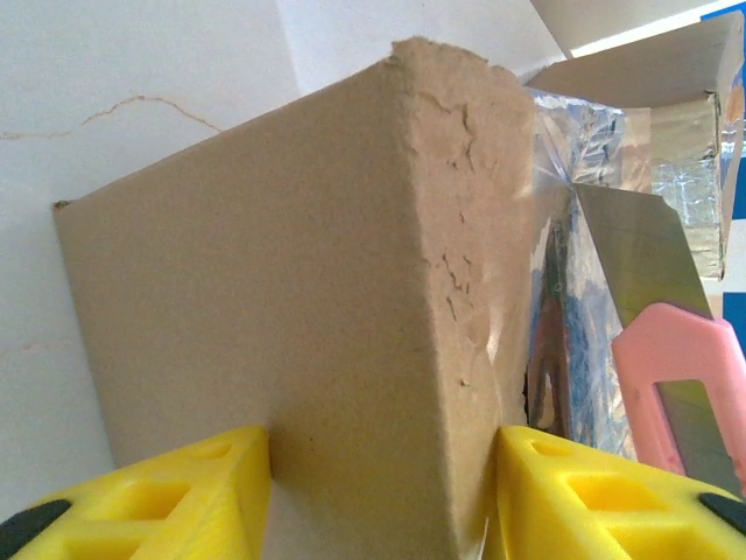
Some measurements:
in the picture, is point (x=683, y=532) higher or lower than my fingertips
lower
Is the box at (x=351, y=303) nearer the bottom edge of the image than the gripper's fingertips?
no
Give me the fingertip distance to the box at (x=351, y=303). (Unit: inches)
1.5 inches
